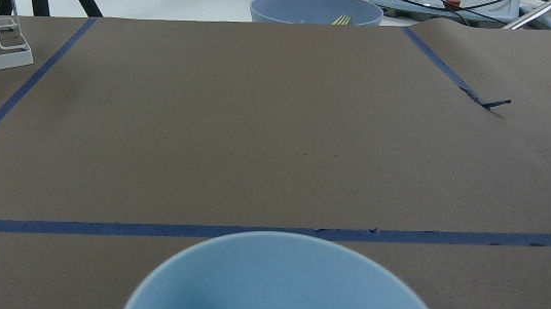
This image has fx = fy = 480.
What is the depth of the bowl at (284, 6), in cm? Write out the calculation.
True size ≈ 19.6 cm
Edge pixels: (250, 6), (380, 9)
Size in pixels = √((380 − 250)² + (9 − 6)²) = 130 px
Distance = focal length × true size / size in pixels = 480 × 19.6 / 130 = 72.4 cm
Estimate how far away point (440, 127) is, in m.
0.380
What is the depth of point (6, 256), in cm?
24.8
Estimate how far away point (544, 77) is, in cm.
47.7
